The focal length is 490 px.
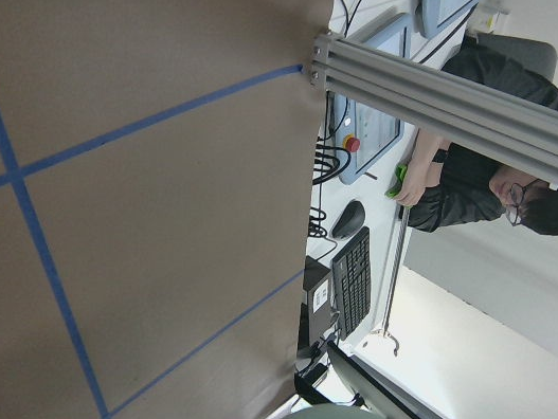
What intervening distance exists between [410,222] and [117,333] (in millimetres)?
1093

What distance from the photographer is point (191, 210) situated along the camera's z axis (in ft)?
1.91

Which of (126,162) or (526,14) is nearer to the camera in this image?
(126,162)

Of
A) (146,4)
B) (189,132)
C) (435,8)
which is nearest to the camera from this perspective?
(146,4)

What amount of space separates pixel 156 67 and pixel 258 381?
2.273ft

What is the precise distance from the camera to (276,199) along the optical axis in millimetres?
710

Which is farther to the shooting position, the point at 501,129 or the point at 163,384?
the point at 163,384

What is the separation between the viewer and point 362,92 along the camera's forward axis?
0.59m

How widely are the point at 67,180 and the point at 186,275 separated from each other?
23.3 cm

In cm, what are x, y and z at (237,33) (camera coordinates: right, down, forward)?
(-4.3, -18.2, 51.0)

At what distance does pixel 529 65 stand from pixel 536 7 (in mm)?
920

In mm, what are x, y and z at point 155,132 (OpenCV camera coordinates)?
(-123, -76, 492)

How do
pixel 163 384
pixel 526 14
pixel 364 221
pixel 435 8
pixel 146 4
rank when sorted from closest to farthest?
pixel 146 4 < pixel 163 384 < pixel 435 8 < pixel 364 221 < pixel 526 14

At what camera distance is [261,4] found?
20.32 inches

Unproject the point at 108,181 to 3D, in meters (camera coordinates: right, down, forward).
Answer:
(-0.164, -0.027, 0.477)

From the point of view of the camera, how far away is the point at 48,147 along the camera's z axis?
0.42 m

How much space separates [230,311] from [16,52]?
49.3 cm

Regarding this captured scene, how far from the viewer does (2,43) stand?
354mm

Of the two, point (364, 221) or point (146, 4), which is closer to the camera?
point (146, 4)

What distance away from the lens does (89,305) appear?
20.99 inches

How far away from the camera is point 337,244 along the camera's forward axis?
3.895ft

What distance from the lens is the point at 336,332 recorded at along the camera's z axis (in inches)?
56.83

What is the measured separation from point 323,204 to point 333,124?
21.0 centimetres
